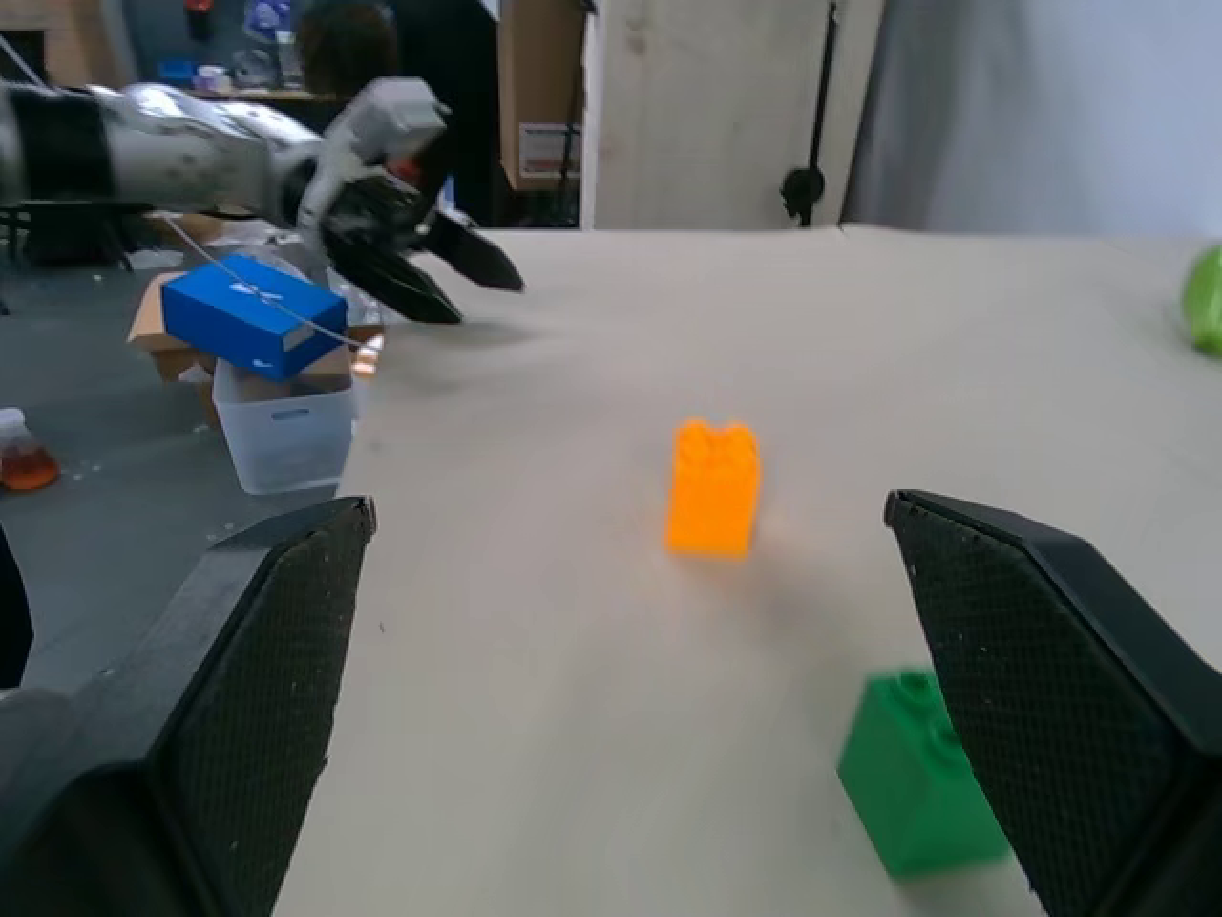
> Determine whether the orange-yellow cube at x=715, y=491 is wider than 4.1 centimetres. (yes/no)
no
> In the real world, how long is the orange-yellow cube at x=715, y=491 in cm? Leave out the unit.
4.5
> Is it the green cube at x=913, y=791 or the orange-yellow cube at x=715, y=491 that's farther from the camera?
orange-yellow cube
